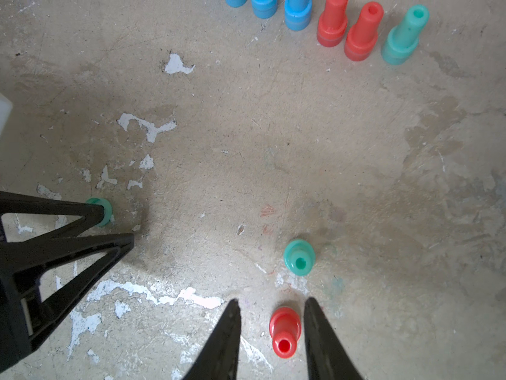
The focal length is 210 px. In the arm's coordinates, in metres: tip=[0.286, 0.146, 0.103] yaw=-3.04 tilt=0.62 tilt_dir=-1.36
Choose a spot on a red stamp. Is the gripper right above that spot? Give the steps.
Red stamp: at (284, 332)
Going straight down, the gripper lands at: (280, 268)
Gap right in the picture ≈ 0.004 m
Gap up in the picture ≈ -0.036 m
Picture right, in the arm's axes = (cos(yaw), sin(yaw)) = (cos(-3.04), sin(-3.04)) = (-0.995, -0.101)
Picture up, in the arm's axes = (-sin(yaw), cos(yaw)) = (0.101, -0.995)
Move = gap right × picture right + gap up × picture up = 0.004 × (-0.995, -0.101) + (-0.036) × (0.101, -0.995) = (-0.008, 0.035) m
Goal = tip + move = (0.286, 0.146) + (-0.008, 0.035) = (0.278, 0.181) m
Length of the move = √((-0.008)² + 0.035²) = 0.036 m
Lined up (within 0.02 m)? 0.036 ≥ 0.02, so no
